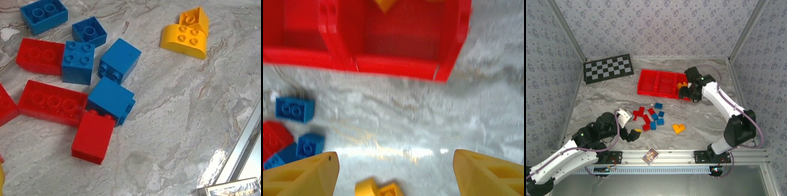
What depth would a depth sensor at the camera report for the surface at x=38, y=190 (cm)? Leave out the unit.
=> 24.7
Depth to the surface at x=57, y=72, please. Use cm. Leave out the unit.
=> 28.7
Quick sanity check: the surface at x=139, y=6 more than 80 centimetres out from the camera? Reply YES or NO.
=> NO.
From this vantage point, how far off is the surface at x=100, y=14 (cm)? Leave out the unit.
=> 34.6
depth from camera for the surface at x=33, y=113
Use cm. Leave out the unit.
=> 26.0
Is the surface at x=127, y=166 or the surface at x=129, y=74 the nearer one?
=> surface at x=127, y=166
